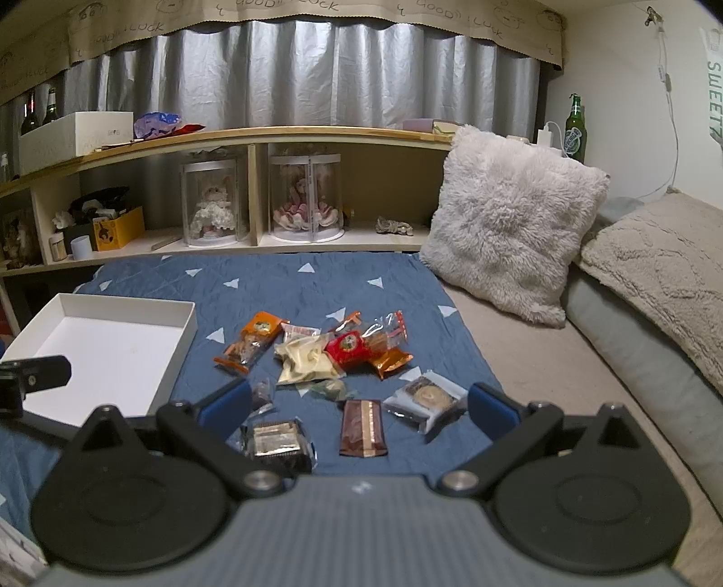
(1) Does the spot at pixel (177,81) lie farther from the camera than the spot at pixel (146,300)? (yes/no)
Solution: Yes.
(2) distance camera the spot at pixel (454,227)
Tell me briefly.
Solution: Looks like 667 mm.
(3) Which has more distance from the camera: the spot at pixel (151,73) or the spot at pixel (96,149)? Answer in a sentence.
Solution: The spot at pixel (151,73) is more distant.
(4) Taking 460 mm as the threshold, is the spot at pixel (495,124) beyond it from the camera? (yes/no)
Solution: Yes.
